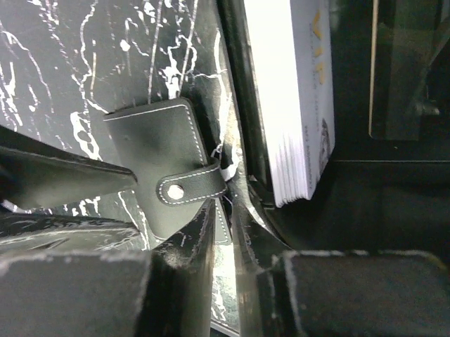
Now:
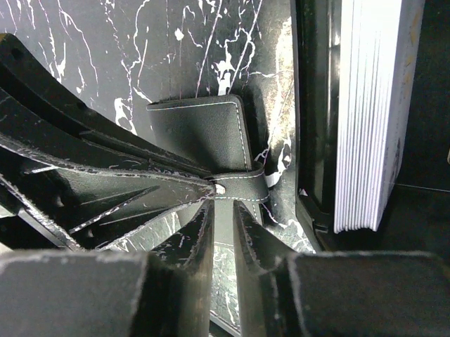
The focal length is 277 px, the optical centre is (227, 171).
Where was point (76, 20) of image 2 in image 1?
[21, 39]
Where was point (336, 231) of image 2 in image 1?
[278, 205]
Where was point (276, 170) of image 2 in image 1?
[231, 162]
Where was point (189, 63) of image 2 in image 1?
[138, 72]
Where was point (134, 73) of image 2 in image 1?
[87, 86]
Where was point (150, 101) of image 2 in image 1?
[106, 112]
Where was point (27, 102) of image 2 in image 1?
out of view
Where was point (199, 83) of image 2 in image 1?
[150, 89]
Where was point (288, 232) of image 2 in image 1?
hidden
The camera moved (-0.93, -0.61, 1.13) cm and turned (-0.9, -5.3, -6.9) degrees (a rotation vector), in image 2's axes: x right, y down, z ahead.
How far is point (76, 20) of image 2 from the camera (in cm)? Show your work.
Match in image 1: (21, 39)
Lens distortion: small
Corrected for the turn = (21, 39) rotated by (0.9, 5.3, 6.9) degrees = (73, 20)
Shift in x = 73 - 76 = -3 px, too small to triangulate
Depth ≈ 20.8 cm
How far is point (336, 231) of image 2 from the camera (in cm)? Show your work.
Match in image 1: (278, 205)
Lens distortion: small
Corrected for the turn = (278, 205) rotated by (0.9, 5.3, 6.9) degrees = (301, 209)
Shift in x = 301 - 336 = -35 px
Pixels from centre = 301 - 227 = 74 px
Depth = (focal length · move right - pixels from centre · move ahead) / shift = (277 · (-0.93) - 74 · 1.13) / (-35) = (-257.61 - 83.62) / (-35) = -341.23 / (-35) = 9.7 cm
